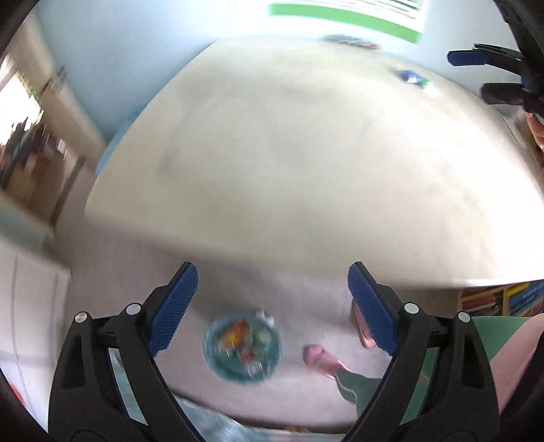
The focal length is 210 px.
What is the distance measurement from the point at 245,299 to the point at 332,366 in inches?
20.62

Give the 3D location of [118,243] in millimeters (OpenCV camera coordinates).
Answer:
(-983, 153, 1046)

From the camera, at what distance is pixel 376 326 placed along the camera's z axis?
0.255 feet

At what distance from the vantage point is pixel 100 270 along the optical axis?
0.984 metres

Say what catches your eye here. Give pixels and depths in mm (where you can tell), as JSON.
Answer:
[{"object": "round teal bin", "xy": [242, 347]}, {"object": "grey floor", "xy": [299, 292], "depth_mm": 950}, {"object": "green trouser leg", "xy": [357, 388]}, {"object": "large cream table", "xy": [306, 163]}]

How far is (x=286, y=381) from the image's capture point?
0.767 m

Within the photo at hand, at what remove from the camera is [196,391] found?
0.724m

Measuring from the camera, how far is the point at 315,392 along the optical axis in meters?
0.729

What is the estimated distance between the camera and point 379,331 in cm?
7.4

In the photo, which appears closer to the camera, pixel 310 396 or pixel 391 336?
pixel 391 336

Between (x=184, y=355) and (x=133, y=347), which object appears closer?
(x=133, y=347)

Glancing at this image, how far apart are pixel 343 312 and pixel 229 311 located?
0.548m

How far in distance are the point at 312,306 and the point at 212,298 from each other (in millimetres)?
484

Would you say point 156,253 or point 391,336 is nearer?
point 391,336

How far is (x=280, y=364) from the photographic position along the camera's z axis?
80.8 cm

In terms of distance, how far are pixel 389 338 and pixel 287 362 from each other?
0.970 meters

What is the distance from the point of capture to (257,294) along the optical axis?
955 millimetres

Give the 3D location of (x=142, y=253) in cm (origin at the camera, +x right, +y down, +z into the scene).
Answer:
(-75.4, 19.6, 102.0)
